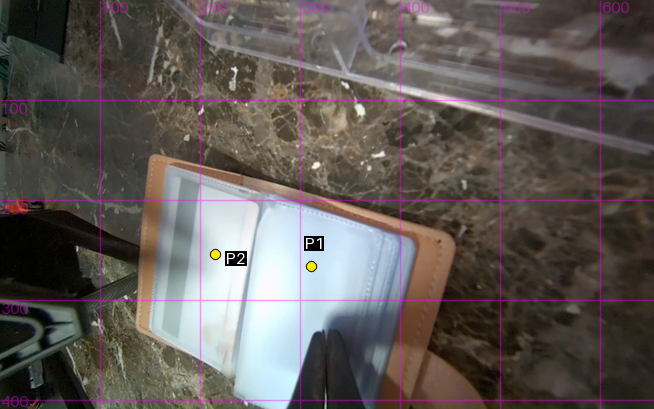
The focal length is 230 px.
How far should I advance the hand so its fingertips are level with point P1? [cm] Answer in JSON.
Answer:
{"answer_cm": 1.5}
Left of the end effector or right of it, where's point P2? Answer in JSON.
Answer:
{"answer": "left"}
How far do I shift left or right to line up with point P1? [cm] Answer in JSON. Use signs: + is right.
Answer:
{"right_cm": -0.4}
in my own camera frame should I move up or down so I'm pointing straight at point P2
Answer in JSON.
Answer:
{"answer": "up"}
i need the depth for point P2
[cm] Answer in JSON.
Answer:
{"answer_cm": 12.0}
